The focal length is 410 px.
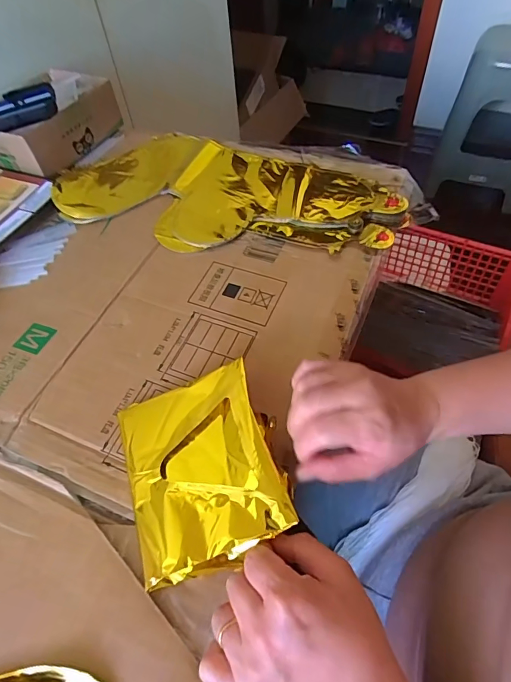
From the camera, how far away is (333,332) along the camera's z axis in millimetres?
416

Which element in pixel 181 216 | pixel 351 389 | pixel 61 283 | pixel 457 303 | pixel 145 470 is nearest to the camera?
pixel 351 389

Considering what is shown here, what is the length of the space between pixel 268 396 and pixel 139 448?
11.7cm

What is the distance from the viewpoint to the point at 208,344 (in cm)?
41.3

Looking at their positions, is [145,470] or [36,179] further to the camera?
[36,179]

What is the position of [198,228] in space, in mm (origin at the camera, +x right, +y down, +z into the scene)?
(-70, -139, 510)

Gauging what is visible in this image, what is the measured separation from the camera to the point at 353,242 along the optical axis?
0.48 meters

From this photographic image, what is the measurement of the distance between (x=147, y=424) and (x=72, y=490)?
0.08 meters

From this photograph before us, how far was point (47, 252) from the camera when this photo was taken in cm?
50.8

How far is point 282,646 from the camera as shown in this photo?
0.23 m

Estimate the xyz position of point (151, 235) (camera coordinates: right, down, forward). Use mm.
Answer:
(-128, -130, 510)

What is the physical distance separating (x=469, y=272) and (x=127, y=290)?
0.76 m

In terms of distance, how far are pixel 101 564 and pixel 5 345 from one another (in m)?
0.25

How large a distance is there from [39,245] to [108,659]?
0.44 meters

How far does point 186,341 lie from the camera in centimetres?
41.6

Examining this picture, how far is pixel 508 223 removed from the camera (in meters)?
1.79

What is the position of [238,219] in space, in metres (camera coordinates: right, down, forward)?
(-0.021, -0.150, 0.514)

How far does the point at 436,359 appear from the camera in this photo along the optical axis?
64.5 centimetres

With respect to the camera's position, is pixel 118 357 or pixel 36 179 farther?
pixel 36 179

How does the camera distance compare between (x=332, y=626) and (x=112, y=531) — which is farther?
(x=112, y=531)

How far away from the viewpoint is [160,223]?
20.55 inches

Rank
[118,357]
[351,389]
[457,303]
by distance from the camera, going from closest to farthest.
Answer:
[351,389] < [118,357] < [457,303]

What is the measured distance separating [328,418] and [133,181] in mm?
462
